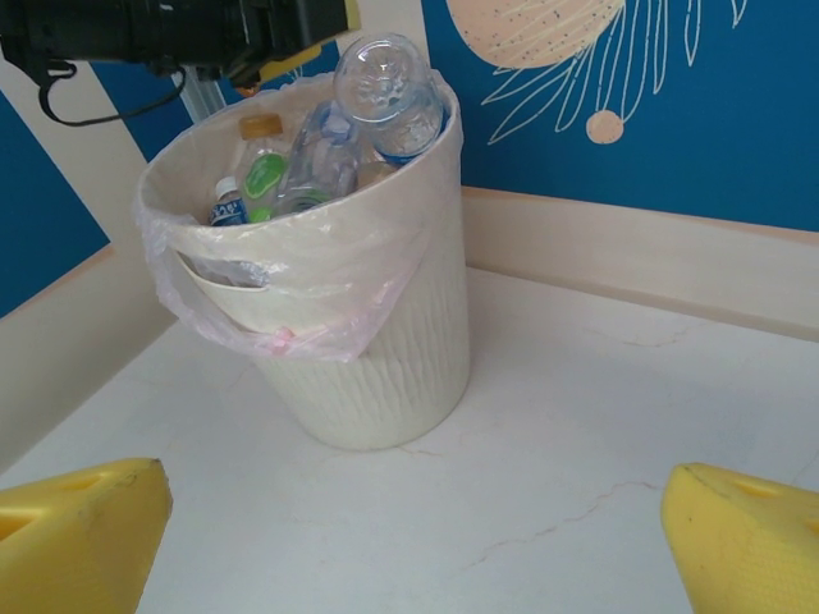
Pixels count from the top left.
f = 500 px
**In the camera's frame, with x right, y down, z forward, what is the (x, y, z) position of the bottle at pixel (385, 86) in millimetres?**
(-15, -160, 362)

**pos of the thin plastic liner relative to cam, x right, y down, z forward, in millimetres**
(-48, -27, 333)

